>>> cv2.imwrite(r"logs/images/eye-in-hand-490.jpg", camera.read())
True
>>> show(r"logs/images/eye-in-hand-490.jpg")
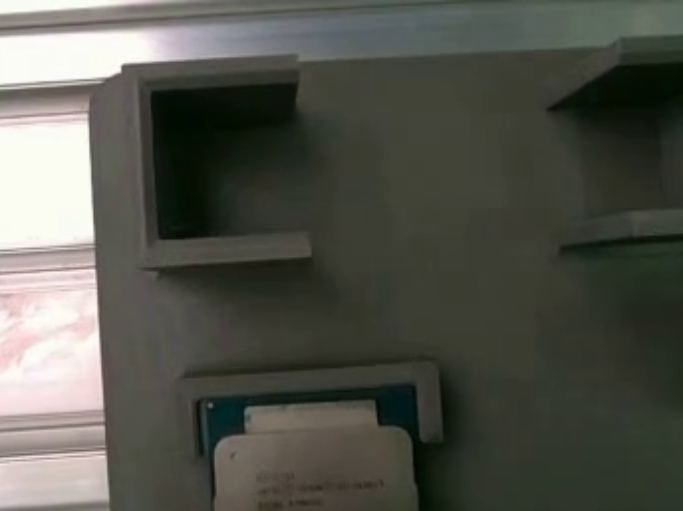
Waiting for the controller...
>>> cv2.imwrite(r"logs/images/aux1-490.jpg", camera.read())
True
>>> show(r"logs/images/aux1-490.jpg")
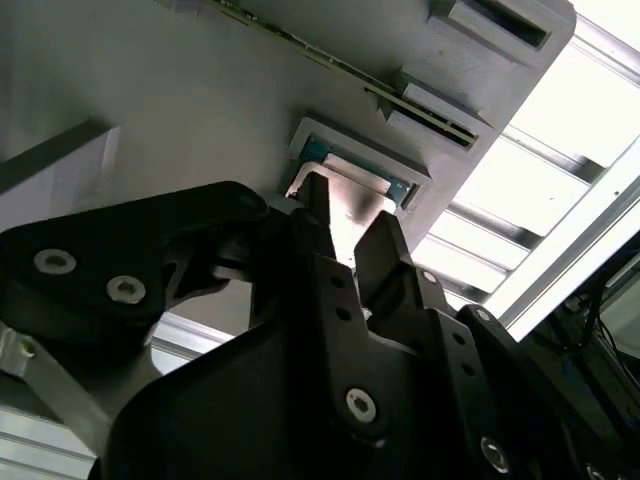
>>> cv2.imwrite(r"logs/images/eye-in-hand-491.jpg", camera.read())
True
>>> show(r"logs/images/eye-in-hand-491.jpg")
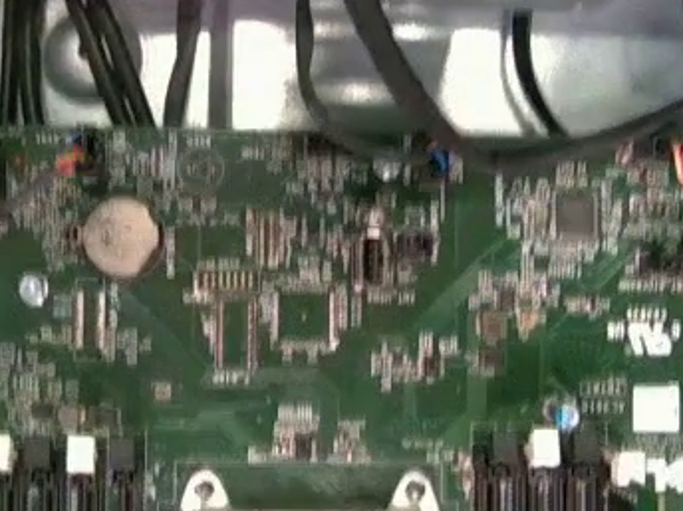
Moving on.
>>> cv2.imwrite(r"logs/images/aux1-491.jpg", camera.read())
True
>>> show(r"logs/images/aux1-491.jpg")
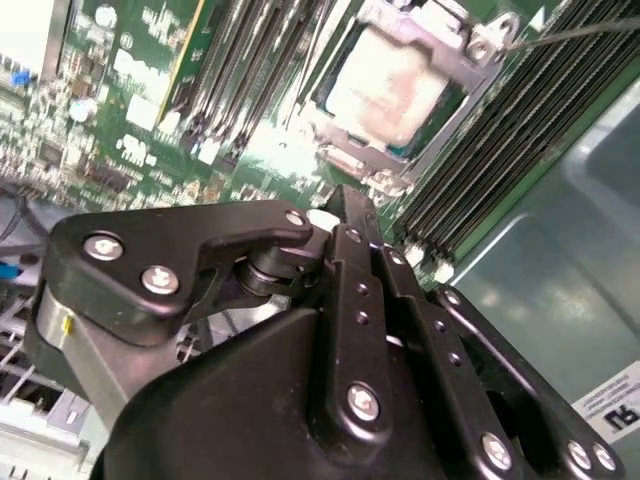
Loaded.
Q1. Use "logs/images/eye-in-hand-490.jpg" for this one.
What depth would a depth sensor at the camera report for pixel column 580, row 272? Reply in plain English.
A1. The depth is 19.1 cm.

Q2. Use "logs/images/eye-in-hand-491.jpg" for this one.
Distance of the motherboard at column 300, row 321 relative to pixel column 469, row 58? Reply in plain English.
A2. Just about 9.3 cm.

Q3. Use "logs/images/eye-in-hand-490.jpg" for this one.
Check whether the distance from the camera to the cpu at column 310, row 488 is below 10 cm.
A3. nope

